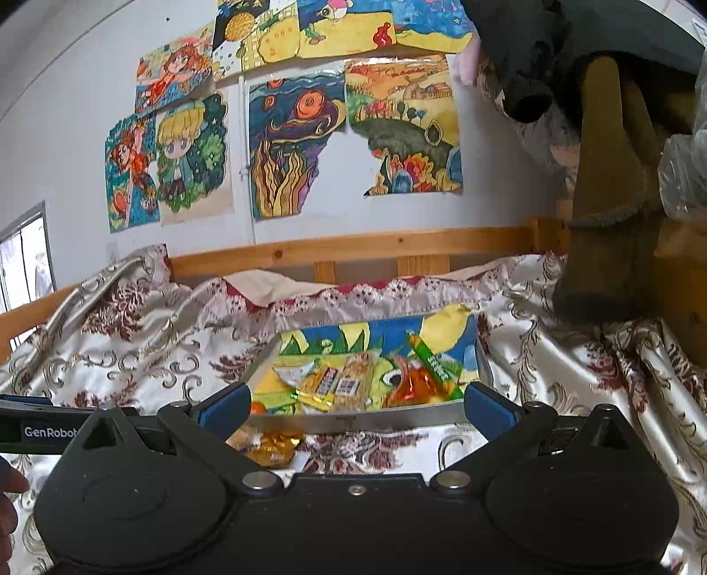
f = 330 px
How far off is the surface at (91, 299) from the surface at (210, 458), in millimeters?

687 millimeters

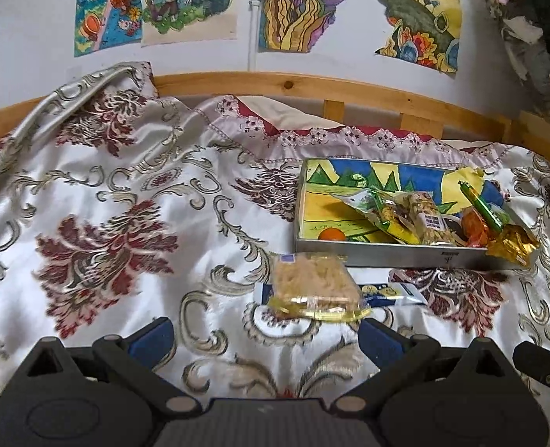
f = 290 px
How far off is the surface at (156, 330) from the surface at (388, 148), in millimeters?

544 millimeters

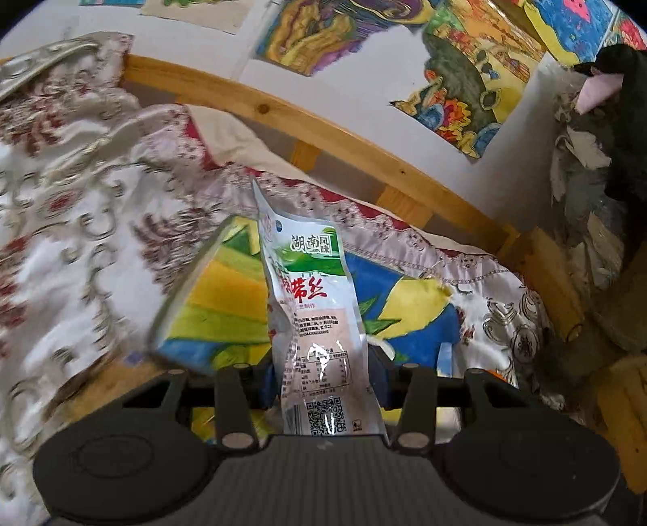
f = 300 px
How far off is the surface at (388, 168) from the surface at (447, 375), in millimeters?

376 millimeters

